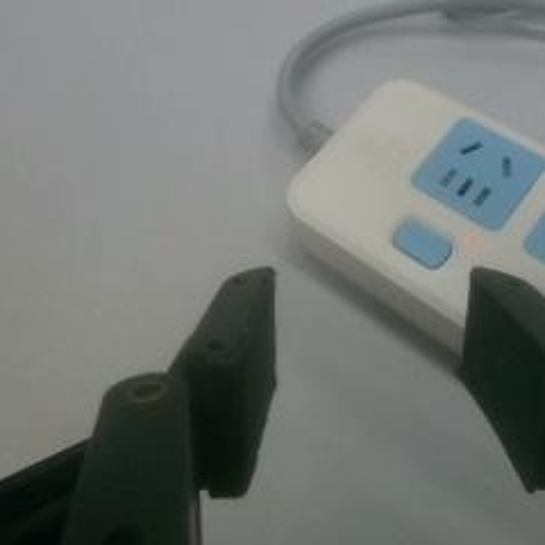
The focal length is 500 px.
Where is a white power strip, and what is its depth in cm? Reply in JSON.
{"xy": [430, 196], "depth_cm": 16.3}
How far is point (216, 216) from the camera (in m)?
0.203
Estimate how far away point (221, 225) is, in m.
0.201
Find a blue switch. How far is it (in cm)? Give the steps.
Position in the image: (423, 244)
Edge pixels: (400, 228), (445, 258)
Apparent size = sqrt((445 - 400)**2 + (258 - 228)**2) = 54 px
Physical size ~ 1.7 cm
Depth = focal length * physical size / apparent size = 500 * 1.7 / 54 = 15.7 cm
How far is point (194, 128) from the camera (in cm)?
22.2
